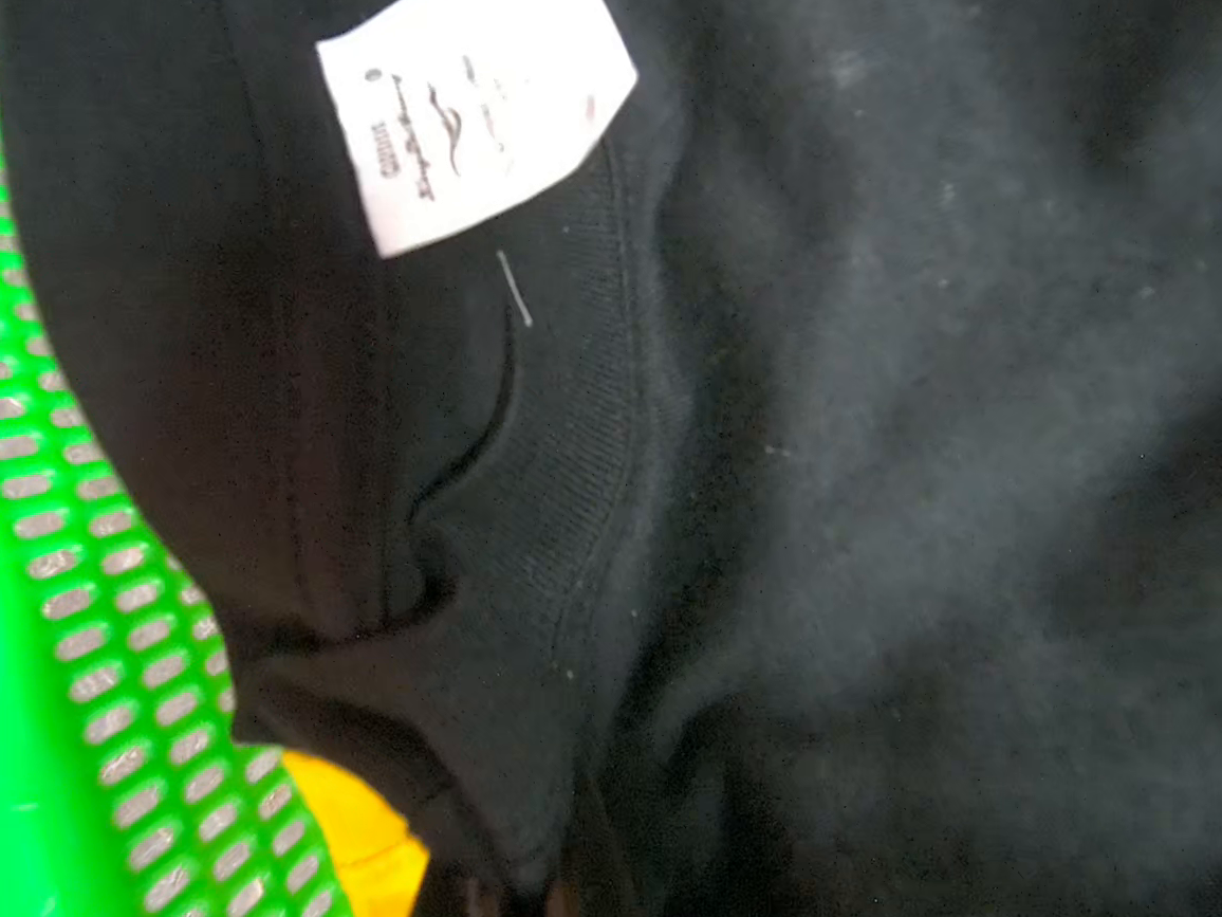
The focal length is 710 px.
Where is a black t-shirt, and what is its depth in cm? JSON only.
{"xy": [968, 517], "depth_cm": 8.7}
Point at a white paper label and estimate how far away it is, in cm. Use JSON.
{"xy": [482, 81], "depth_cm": 11.4}
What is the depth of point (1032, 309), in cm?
8.8
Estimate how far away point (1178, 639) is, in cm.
7.7
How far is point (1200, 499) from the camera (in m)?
0.079
